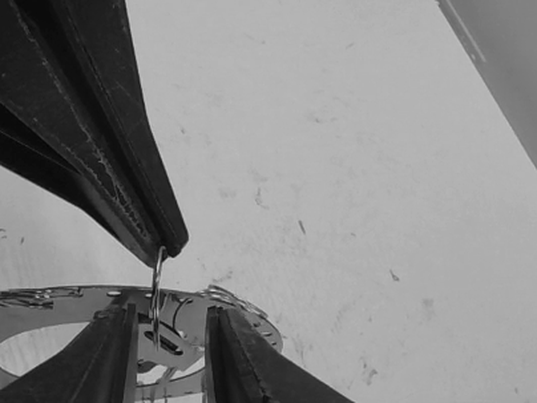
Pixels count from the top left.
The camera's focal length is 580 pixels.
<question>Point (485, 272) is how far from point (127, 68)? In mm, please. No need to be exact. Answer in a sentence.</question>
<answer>Going straight from point (127, 68) to point (485, 272) covers 500 mm.</answer>
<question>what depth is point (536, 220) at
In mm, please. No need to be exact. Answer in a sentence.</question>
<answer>Along the camera's viewing axis, point (536, 220) is 655 mm out.</answer>
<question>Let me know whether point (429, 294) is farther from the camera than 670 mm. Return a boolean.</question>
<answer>False</answer>
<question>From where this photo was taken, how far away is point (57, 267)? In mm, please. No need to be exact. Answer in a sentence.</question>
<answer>Seen from the camera, point (57, 267) lies at a depth of 357 mm.</answer>
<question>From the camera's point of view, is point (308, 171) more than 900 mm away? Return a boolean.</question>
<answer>False</answer>
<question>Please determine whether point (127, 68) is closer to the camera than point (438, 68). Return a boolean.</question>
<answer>True</answer>
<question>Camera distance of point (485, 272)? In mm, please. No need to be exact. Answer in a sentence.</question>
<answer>Looking through the camera, point (485, 272) is about 569 mm away.</answer>
